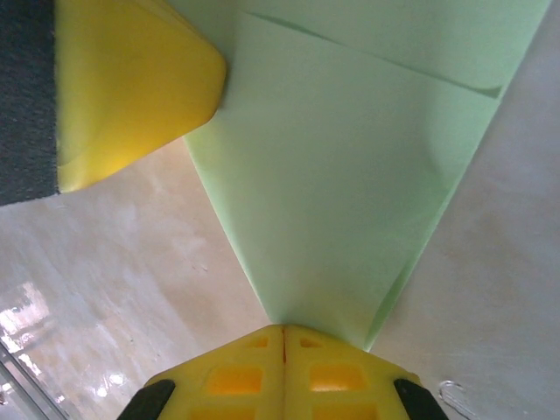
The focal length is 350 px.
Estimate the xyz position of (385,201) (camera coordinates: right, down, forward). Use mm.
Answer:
(21, -2, 69)

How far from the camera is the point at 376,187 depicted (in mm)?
69

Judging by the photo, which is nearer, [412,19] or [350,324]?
[412,19]

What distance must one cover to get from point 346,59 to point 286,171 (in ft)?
0.087

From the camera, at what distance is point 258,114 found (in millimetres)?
78

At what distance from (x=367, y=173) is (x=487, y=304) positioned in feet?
0.110

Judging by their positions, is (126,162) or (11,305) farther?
(11,305)

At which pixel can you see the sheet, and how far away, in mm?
[341,201], 74 mm

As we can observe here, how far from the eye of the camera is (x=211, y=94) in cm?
7.6

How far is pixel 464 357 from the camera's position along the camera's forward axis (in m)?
0.070

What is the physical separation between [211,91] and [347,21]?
0.103 ft

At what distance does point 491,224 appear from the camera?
6.0cm

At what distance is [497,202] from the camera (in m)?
0.059

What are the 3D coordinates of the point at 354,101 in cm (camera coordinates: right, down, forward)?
(1.4, -2.2, 6.6)

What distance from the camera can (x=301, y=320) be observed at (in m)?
0.090

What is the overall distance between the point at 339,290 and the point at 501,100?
5.0cm

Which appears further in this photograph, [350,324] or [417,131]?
[350,324]

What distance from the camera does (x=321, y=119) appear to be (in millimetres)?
71
